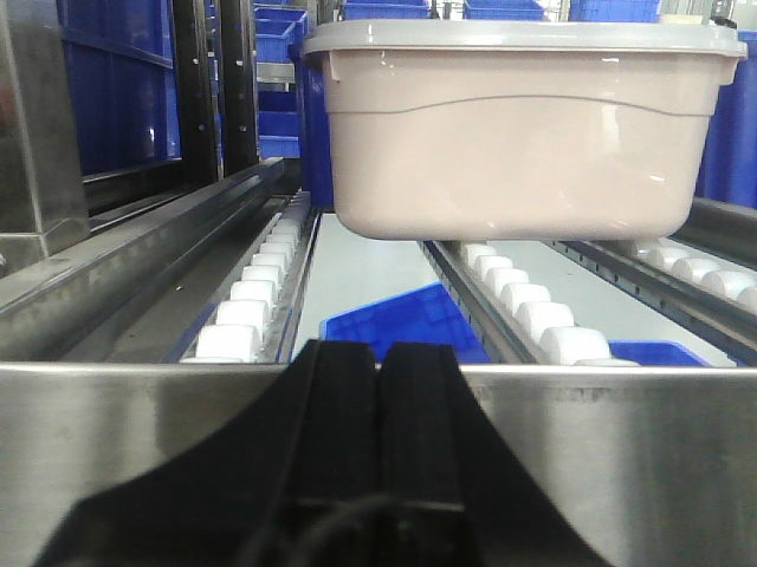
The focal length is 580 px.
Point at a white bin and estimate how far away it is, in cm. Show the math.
Pixel: (510, 129)
Opposite edges: (330, 130), (706, 130)
Span in pixels = 706 - 330 = 376 px
True span ≈ 28.6 cm
Distance from the camera = focal length · true span / span in pixels = 580 · 28.6 / 376 = 44.1 cm
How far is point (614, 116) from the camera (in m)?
0.43
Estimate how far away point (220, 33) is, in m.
1.18
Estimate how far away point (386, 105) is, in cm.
43.8
